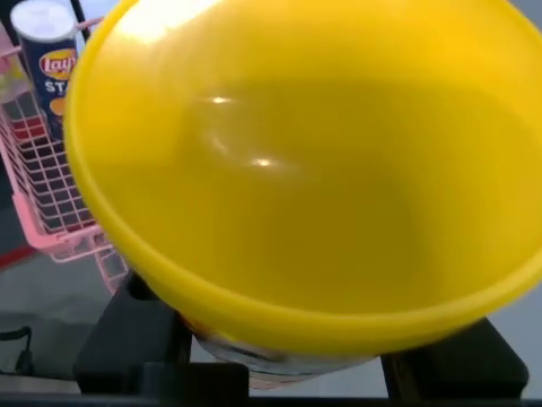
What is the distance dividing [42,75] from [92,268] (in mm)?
718

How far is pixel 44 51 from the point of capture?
0.428 metres

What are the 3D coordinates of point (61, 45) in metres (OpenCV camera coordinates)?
(-0.254, -0.191, 0.430)

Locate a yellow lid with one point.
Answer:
(328, 170)

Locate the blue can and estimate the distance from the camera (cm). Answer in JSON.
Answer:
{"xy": [51, 51], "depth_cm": 43.1}

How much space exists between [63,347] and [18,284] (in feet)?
0.721

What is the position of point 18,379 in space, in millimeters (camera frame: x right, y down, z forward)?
(-551, 384, 769)

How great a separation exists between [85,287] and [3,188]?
1.152 feet

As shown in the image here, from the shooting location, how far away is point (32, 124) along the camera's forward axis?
0.692 m

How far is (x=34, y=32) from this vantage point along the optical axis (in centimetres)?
41.3

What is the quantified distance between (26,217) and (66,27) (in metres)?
0.231

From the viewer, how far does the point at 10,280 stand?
985 mm

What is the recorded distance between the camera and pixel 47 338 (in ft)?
3.176

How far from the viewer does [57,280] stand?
1.012m

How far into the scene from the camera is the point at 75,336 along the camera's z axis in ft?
3.224

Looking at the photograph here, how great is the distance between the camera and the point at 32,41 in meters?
0.413
